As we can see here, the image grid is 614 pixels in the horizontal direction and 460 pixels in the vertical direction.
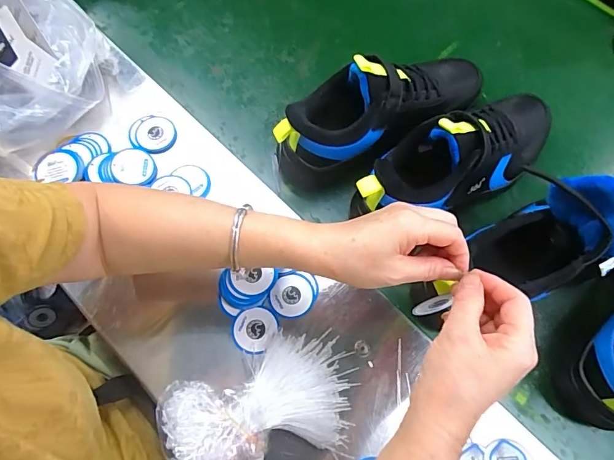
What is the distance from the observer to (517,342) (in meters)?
0.278

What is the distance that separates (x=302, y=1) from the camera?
2.056 feet

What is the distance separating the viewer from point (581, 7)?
0.626m

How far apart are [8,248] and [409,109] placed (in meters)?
0.408

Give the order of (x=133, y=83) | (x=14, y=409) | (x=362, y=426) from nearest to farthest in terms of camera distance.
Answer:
(x=14, y=409) < (x=362, y=426) < (x=133, y=83)

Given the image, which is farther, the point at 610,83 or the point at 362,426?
the point at 610,83

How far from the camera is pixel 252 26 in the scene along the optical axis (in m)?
0.619

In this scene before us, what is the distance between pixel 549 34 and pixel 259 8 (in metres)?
0.429

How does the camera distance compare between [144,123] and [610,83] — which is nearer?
[144,123]

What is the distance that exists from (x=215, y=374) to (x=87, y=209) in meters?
0.220

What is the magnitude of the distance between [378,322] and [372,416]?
0.299 feet

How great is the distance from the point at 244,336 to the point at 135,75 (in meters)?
0.375

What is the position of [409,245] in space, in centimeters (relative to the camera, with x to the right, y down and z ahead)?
(7.9, 1.2, 32.0)

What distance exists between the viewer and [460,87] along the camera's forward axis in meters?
0.533

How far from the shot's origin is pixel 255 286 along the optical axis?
0.430 meters

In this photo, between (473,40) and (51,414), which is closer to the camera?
(51,414)

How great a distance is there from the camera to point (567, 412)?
43.7 centimetres

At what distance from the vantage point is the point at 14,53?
483 mm

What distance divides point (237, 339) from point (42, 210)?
216mm

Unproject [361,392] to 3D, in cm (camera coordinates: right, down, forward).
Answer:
(5.5, 16.2, 41.5)

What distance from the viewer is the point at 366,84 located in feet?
1.431

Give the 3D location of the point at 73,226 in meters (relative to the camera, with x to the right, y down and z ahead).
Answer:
(-0.179, -0.003, 0.319)

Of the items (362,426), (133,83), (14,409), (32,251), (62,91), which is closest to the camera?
(14,409)
